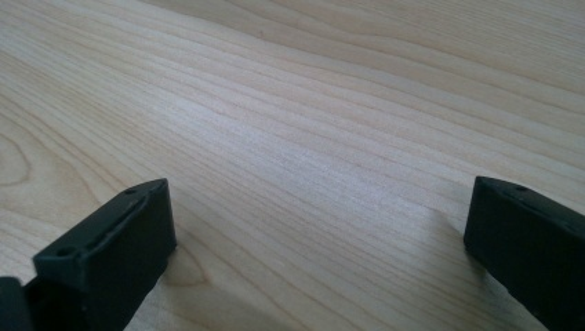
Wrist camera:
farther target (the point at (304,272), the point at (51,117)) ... point at (51,117)
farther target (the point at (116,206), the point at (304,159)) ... point at (304,159)
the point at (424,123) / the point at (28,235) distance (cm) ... 14.8
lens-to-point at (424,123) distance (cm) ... 12.0
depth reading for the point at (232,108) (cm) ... 12.2
